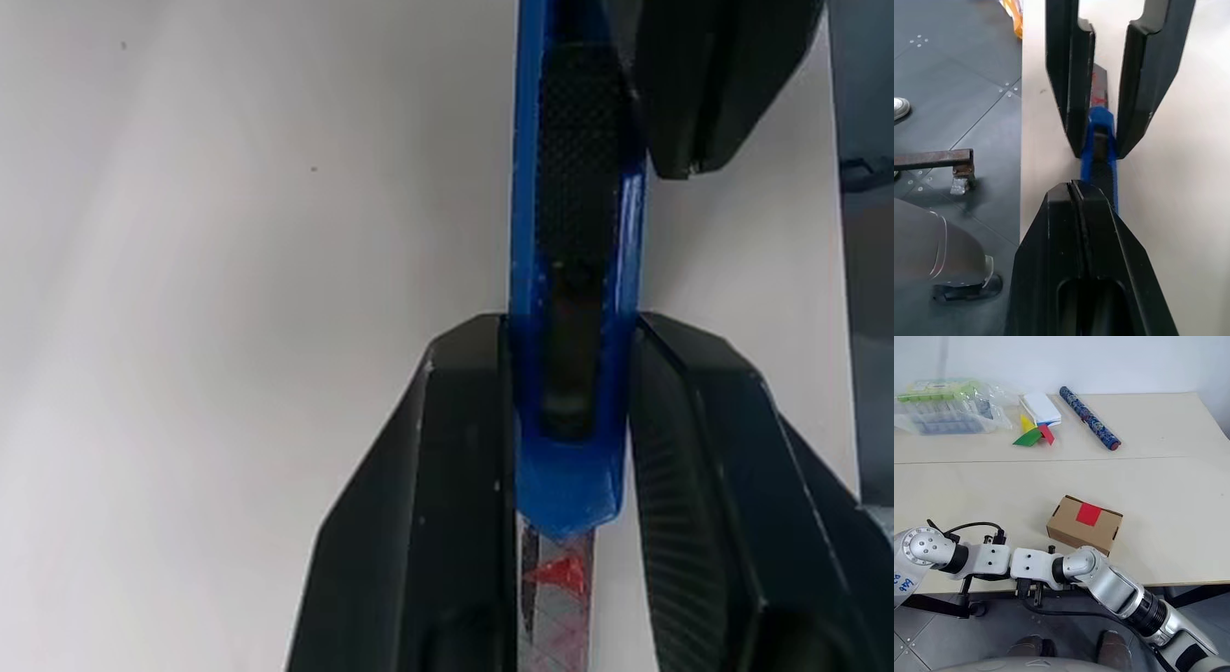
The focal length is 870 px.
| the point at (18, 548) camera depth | 12.8 cm |
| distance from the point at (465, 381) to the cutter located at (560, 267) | 2.0 cm |
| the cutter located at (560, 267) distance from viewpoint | 9.1 cm |
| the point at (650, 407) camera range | 8.7 cm |
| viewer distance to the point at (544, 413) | 9.7 cm |
